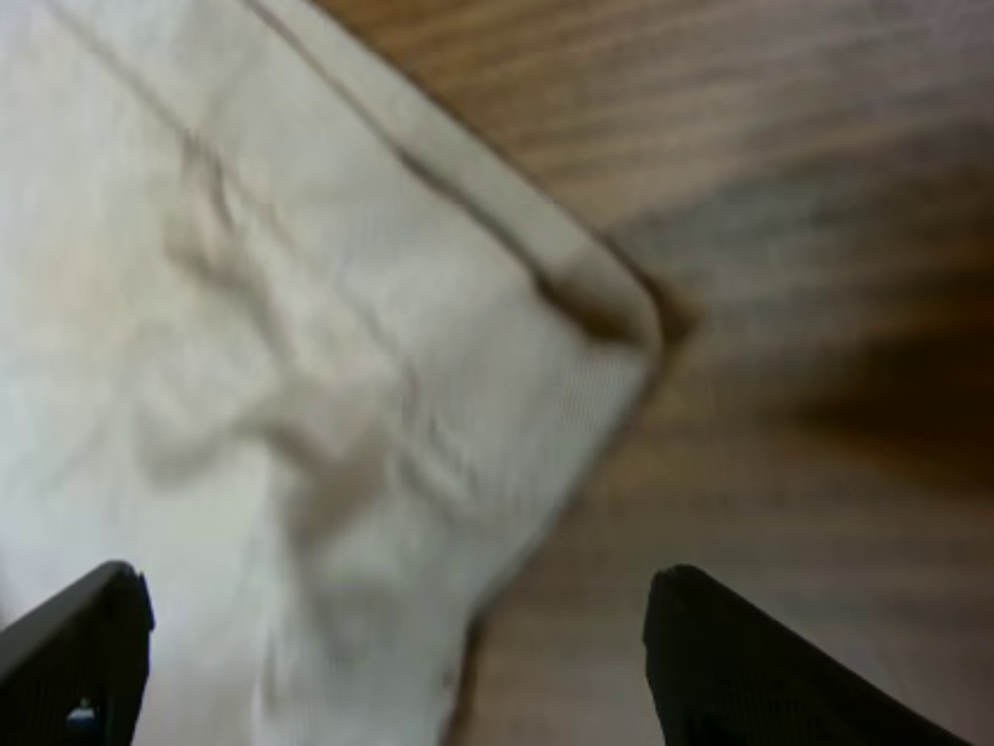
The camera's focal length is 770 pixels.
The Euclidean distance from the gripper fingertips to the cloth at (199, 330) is 4.0in.
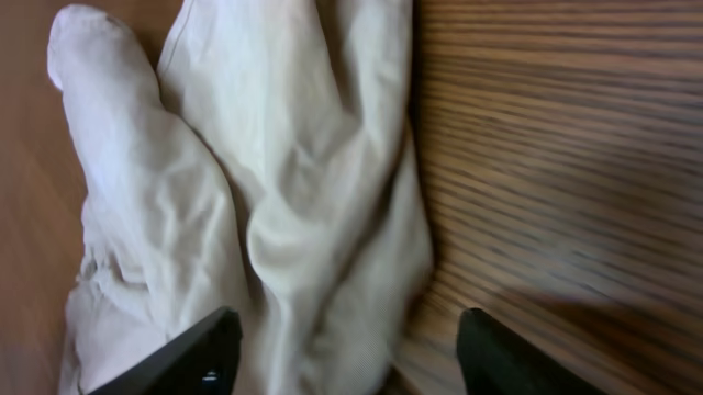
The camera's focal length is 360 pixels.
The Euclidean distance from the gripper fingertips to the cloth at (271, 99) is 3.9in.
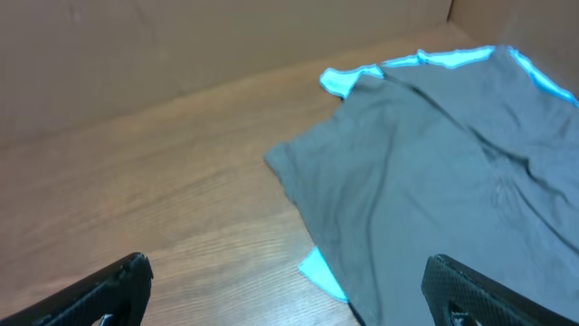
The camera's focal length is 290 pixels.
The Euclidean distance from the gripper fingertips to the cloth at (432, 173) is 14.8in.
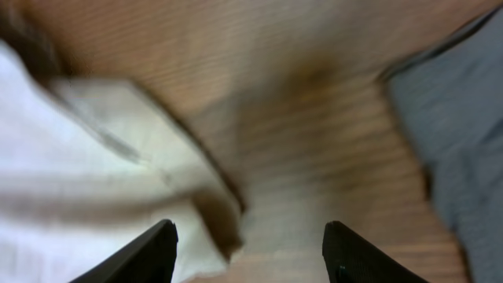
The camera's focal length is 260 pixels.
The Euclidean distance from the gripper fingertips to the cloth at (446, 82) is 4.9in.
